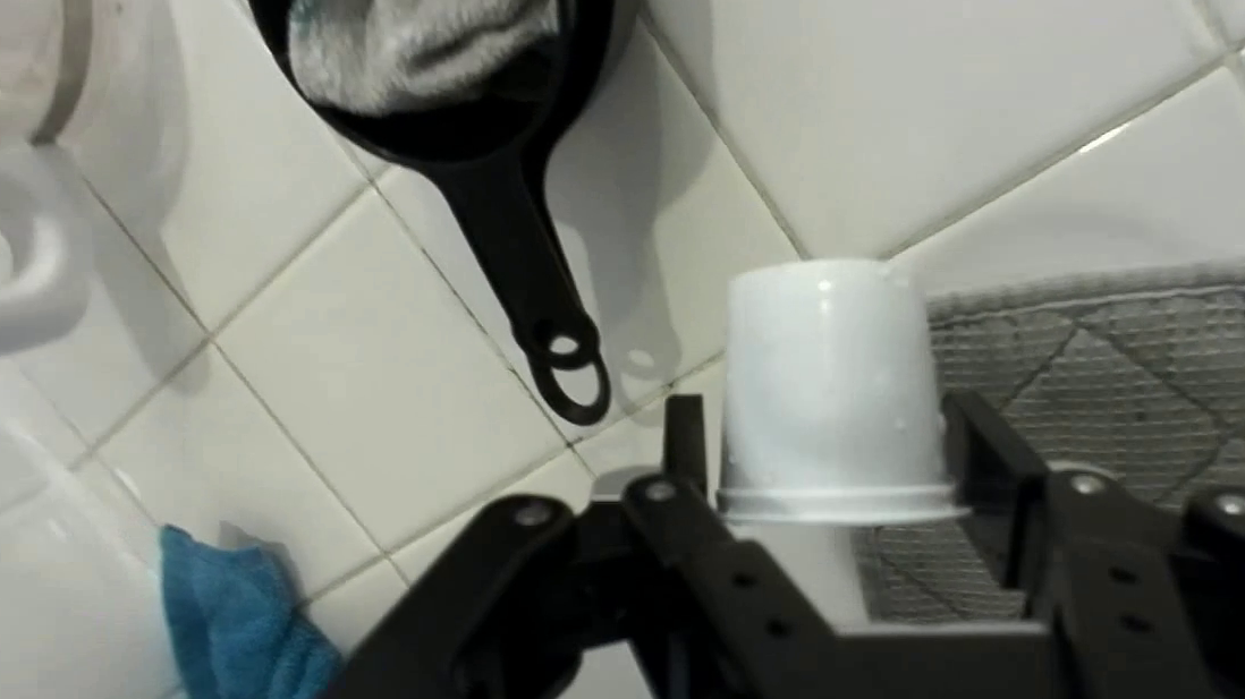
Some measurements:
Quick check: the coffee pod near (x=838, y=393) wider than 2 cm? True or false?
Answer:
true
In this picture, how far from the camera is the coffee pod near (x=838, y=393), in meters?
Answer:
0.154 m
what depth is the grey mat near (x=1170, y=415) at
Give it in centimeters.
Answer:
21.9 cm
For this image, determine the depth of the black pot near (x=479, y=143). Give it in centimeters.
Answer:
19.6 cm
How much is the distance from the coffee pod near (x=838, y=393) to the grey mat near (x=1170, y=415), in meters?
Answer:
0.120 m
